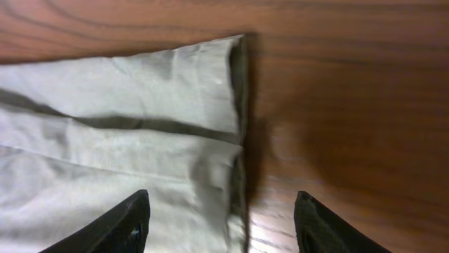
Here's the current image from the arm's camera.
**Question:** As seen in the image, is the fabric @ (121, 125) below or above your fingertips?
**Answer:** above

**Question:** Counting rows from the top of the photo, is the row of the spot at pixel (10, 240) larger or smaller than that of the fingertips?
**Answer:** larger

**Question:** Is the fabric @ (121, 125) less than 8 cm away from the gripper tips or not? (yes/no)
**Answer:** no

